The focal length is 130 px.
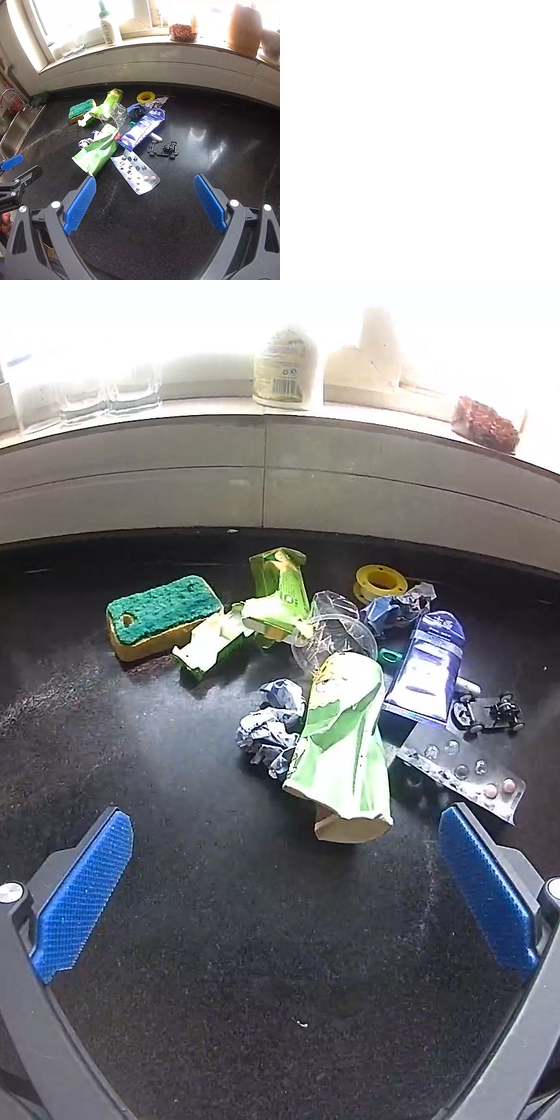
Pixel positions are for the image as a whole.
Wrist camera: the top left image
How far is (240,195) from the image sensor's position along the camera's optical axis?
20.5cm

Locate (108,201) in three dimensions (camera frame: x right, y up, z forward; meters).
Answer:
(-0.071, -0.135, 0.264)

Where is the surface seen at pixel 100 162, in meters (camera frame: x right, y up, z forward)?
(-0.088, -0.049, 0.281)

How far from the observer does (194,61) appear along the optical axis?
11.30 inches

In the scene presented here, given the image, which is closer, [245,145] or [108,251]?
[108,251]

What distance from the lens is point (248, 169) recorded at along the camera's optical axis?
229 millimetres

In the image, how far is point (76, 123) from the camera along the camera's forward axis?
16.72 inches

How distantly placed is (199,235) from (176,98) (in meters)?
0.38

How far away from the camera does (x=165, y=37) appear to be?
298mm

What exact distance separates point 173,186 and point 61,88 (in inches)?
25.41

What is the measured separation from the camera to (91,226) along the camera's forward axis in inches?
9.26

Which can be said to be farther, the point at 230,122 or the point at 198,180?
the point at 230,122

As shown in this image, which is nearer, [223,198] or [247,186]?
[223,198]

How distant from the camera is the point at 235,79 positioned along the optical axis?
271 mm

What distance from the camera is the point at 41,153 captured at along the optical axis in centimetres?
38.8

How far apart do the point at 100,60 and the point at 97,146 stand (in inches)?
11.43

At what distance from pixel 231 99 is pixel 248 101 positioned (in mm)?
61

